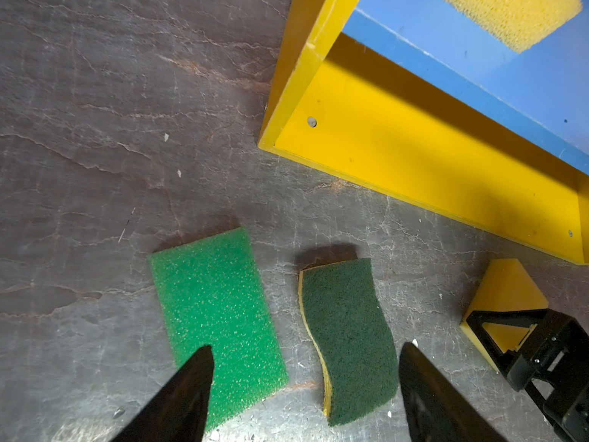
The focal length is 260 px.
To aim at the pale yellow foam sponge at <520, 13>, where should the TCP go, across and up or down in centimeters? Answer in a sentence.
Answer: Translate 10.8 centimeters right and 11.3 centimeters up.
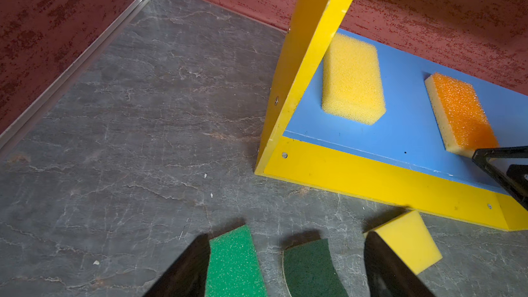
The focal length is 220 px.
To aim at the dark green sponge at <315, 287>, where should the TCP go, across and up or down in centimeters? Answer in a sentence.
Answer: Translate 3.6 centimeters right and 20.9 centimeters down.
